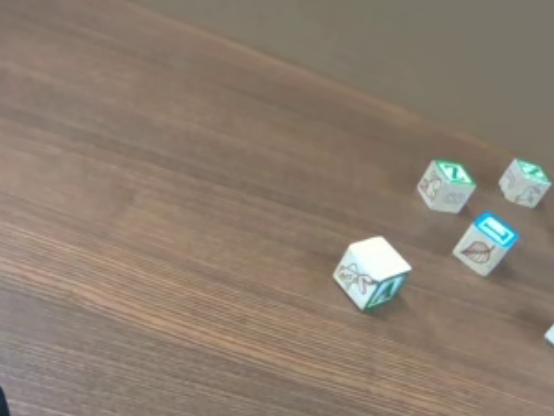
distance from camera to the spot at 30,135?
39 centimeters.

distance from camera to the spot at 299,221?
41 centimeters.

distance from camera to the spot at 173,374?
29 centimeters.

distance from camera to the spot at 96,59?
49 centimeters.

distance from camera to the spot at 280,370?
31 centimeters.

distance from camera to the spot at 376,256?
36 centimeters.

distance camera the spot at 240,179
43 centimeters.

